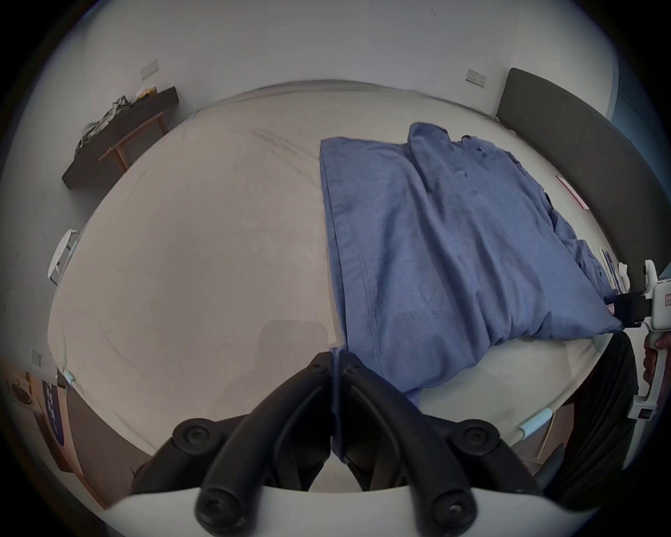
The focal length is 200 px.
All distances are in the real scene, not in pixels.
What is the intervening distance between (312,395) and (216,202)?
25.5 cm

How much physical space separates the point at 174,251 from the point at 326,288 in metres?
0.186

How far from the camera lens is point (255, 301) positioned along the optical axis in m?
0.155

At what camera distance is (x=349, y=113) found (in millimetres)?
426

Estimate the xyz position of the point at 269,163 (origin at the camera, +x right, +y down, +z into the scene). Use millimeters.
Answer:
(-102, -163, 269)

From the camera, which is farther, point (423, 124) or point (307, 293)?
point (423, 124)

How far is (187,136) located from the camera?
16.77 inches

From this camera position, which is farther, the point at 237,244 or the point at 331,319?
the point at 237,244

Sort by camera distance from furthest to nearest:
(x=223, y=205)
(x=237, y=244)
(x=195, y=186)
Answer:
1. (x=195, y=186)
2. (x=223, y=205)
3. (x=237, y=244)

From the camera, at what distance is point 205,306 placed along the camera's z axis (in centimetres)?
15.1

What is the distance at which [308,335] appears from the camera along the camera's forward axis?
143mm

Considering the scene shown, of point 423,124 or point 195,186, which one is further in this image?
point 423,124

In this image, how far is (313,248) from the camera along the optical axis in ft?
0.602

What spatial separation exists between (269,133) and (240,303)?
0.377 meters

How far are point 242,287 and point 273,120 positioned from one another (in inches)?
18.59

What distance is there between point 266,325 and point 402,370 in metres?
0.107

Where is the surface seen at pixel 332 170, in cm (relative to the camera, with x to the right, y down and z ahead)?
(-0.5, -13.5, 24.9)

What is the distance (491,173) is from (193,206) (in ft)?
1.672

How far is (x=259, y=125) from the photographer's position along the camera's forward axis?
0.383 meters

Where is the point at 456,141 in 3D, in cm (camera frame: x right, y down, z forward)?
(27.9, -29.7, 34.4)

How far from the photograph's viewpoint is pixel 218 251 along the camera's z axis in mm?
181

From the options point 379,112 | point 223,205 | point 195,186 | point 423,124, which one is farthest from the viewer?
point 379,112

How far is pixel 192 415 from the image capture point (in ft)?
0.330
